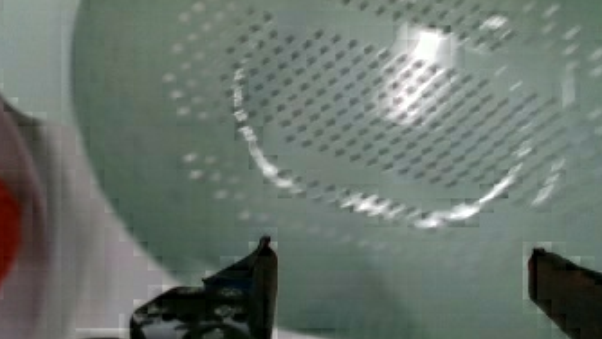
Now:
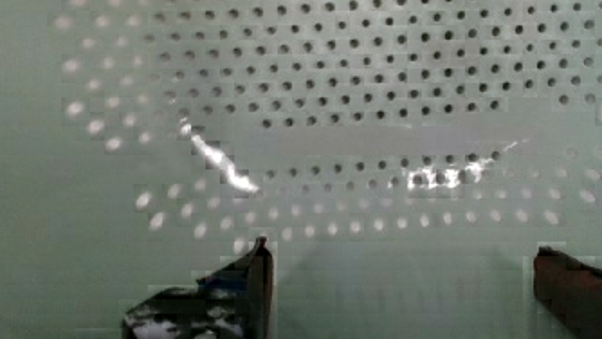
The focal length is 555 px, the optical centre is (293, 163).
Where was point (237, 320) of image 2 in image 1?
on the gripper
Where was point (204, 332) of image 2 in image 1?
on the gripper
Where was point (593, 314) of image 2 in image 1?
on the gripper
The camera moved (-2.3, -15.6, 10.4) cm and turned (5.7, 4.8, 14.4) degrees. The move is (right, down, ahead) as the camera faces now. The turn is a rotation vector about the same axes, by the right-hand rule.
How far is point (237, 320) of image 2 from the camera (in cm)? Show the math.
Same point in image 1: it moves with the camera, so can't triangulate
Estimated depth ≈ 10.9 cm
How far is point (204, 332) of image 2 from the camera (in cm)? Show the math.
Same point in image 1: it moves with the camera, so can't triangulate
Estimated depth ≈ 10.3 cm
